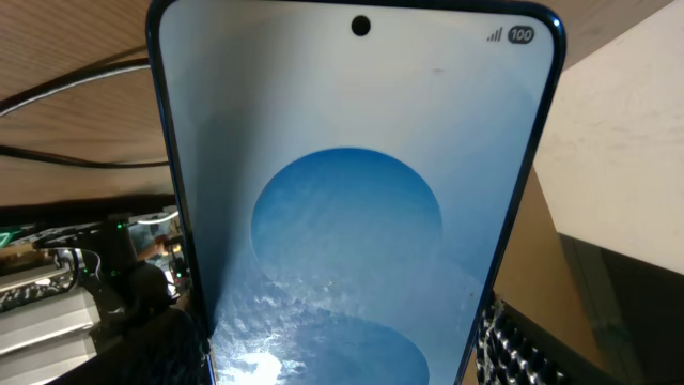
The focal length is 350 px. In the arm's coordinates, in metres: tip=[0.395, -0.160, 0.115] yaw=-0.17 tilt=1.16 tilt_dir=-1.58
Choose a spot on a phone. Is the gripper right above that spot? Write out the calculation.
Phone: at (355, 108)
Where the gripper would land: (341, 315)
Offset right in the image ≈ 0.019 m
Offset up in the image ≈ 0.027 m
Image right, in the arm's axes = (cos(yaw), sin(yaw)) = (cos(-0.17), sin(-0.17)) = (0.986, -0.169)
Image up, in the arm's axes = (-sin(yaw), cos(yaw)) = (0.169, 0.986)
Move = offset right × image right + offset up × image up = 0.019 × (0.986, -0.169) + 0.027 × (0.169, 0.986) = (0.023, 0.023) m
Goal = tip + move = (0.395, -0.160) + (0.023, 0.023) = (0.418, -0.137) m
Distance to move = √(0.023² + 0.023²) = 0.033 m
Lined up (within 0.02 m)? 0.033 ≥ 0.02, so no
